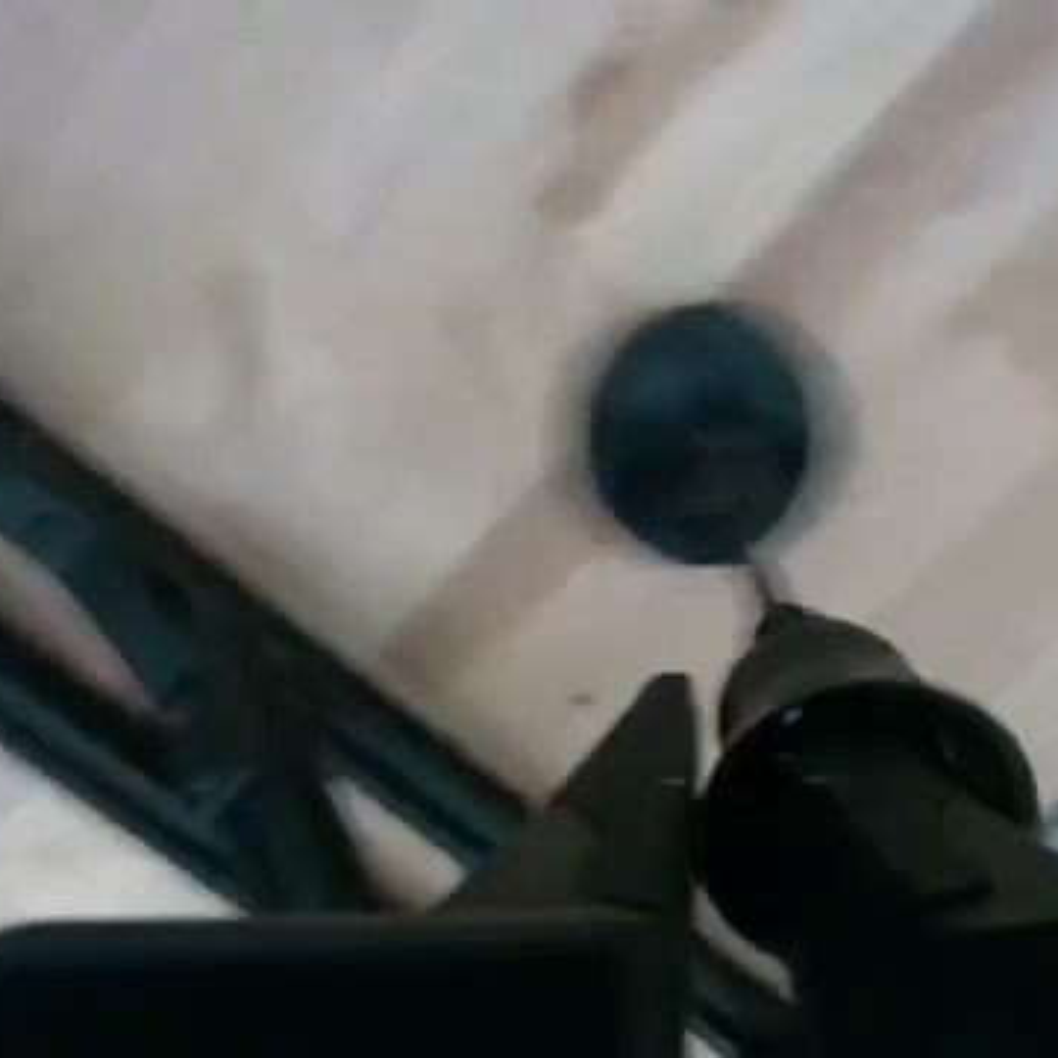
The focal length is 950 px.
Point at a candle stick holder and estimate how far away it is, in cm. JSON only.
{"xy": [700, 442], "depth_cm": 24.6}
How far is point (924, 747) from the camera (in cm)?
9.2
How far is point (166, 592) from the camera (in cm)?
24.5
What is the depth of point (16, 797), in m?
0.287
